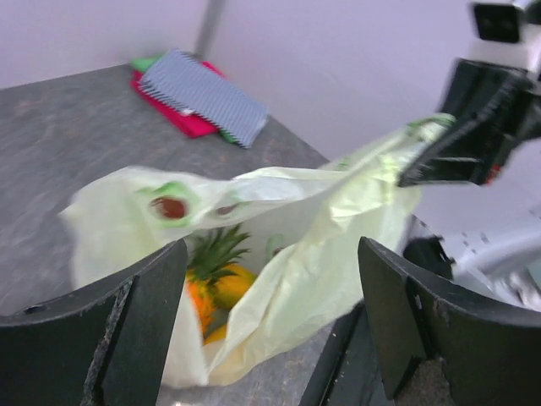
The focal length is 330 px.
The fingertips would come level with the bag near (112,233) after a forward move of 1.6 inches.
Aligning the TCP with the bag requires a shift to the left.
